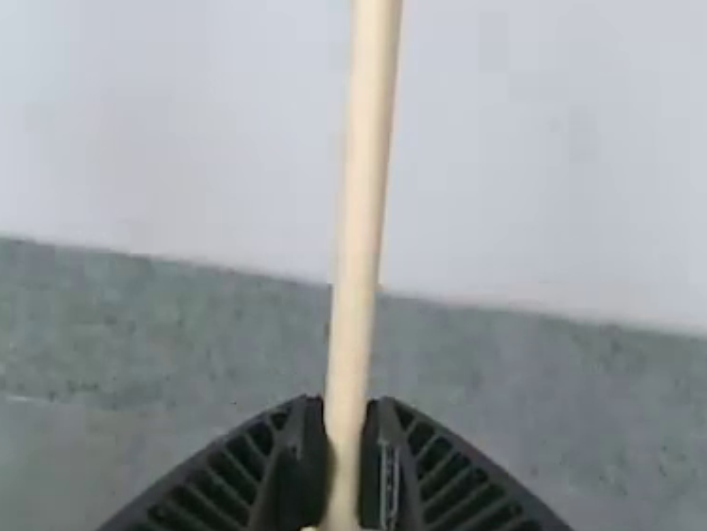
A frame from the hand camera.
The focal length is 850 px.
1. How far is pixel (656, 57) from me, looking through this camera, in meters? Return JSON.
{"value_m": 0.372}
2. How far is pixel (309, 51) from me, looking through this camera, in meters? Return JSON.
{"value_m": 0.389}
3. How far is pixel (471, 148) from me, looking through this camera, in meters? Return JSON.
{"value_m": 0.416}
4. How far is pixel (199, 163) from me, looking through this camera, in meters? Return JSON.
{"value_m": 0.439}
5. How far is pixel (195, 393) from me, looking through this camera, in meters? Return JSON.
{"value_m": 0.409}
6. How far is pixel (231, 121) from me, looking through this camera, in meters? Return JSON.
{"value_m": 0.420}
